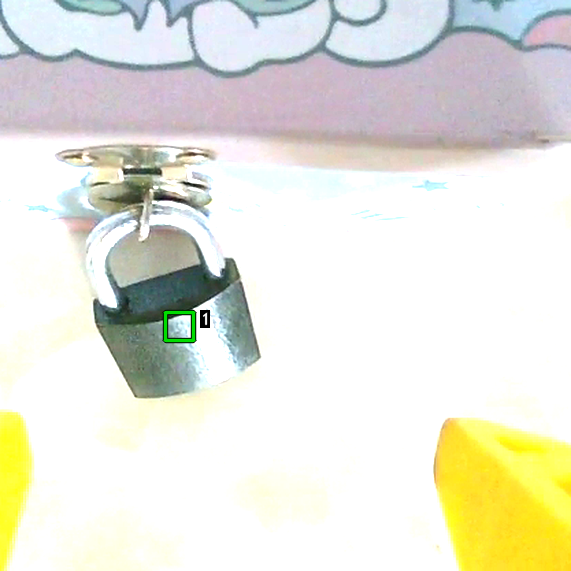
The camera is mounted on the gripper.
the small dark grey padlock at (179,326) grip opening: 0.032 meters.
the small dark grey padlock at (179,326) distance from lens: 0.109 meters.
